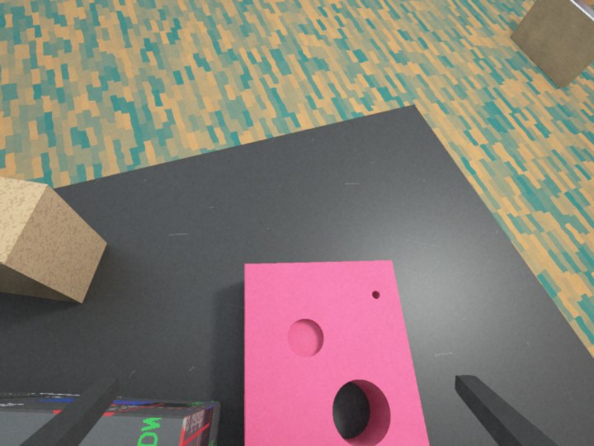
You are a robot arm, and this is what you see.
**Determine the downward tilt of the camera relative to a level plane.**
~63 deg

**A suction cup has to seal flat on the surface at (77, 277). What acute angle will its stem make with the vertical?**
~90 deg

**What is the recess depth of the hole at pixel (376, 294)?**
~0.007 metres

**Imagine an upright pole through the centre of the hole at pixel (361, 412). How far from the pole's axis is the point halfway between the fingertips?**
~0.056 metres

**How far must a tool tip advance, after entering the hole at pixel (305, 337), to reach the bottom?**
~0.006 metres

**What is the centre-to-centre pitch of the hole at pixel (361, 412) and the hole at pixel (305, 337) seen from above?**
~0.052 metres

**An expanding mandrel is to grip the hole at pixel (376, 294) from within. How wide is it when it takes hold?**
~0.006 metres

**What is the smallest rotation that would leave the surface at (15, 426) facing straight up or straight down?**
~0 deg

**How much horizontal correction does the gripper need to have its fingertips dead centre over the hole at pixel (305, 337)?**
~0.036 metres

